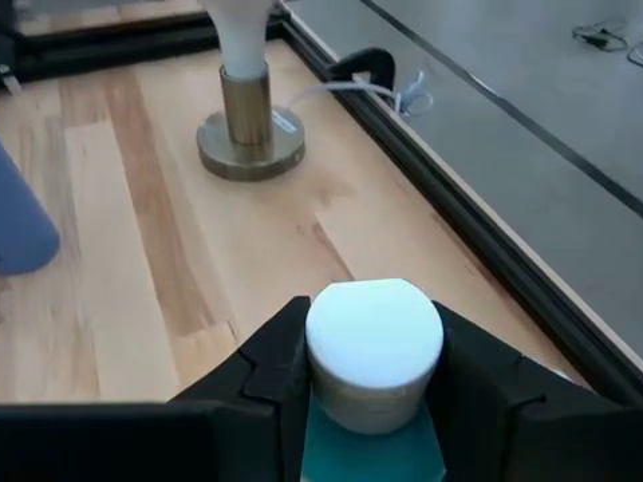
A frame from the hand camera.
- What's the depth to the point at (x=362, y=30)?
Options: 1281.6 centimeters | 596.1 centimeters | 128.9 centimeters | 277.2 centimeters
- 277.2 centimeters
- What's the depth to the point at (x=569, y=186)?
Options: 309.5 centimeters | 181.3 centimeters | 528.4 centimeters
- 181.3 centimeters
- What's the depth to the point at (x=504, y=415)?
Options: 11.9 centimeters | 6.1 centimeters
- 6.1 centimeters
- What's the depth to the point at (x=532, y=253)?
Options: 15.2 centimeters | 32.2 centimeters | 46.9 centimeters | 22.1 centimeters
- 32.2 centimeters
